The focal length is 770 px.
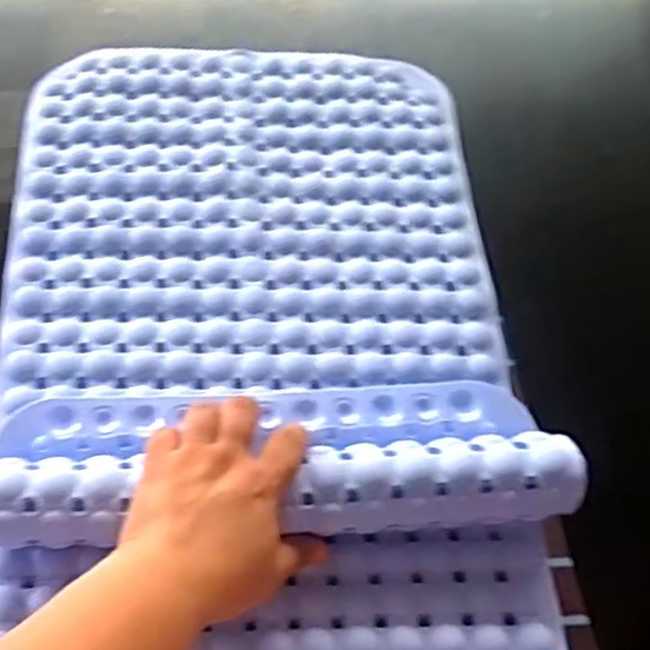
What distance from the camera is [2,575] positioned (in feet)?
1.44

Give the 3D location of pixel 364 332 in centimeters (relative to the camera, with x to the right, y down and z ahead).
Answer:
(2.6, 0.9, 58.5)

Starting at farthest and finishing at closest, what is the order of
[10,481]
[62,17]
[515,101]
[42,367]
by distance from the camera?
[515,101], [62,17], [42,367], [10,481]

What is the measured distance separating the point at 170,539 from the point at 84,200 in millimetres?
328

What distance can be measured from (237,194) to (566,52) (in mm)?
432

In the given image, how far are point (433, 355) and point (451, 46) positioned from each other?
440mm

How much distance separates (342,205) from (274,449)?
0.854ft

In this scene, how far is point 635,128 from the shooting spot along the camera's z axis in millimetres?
905

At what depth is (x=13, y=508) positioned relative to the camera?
418mm

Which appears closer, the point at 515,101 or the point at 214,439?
the point at 214,439

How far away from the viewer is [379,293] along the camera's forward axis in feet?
1.96

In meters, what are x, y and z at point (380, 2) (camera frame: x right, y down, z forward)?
(0.050, -0.327, 0.877)

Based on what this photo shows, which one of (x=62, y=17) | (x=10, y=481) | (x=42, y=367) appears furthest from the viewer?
(x=62, y=17)

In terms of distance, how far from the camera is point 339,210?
646mm

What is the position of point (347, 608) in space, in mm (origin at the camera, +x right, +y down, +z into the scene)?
(14, 179, 471)

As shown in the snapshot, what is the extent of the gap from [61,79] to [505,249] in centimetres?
53.4

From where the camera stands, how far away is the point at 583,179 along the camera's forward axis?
931mm

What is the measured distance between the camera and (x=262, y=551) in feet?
1.36

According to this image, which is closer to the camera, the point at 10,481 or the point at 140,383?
the point at 10,481

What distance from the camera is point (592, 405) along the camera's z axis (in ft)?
3.33

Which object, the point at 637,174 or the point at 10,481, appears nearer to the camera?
the point at 10,481

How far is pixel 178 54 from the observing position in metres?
0.73

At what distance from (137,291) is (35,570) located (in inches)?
8.63
